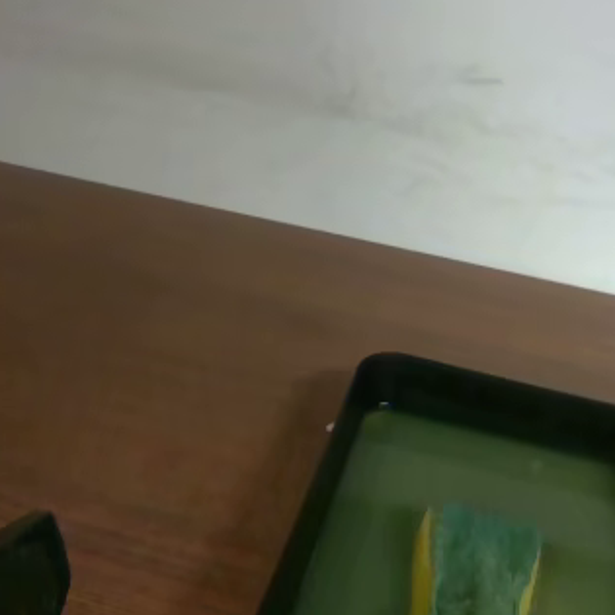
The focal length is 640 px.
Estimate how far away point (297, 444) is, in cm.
36.2
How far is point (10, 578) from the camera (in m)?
0.081
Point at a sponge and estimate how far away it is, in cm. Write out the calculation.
Location: (479, 553)
Endpoints: (412, 584), (529, 599)
Apparent size = √((529 − 412)² + (599 − 584)²) = 118 px
True size ≈ 4.9 cm
Distance = focal length × true size ÷ apparent size = 640 × 4.9 ÷ 118 = 26.6 cm
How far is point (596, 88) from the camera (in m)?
0.548
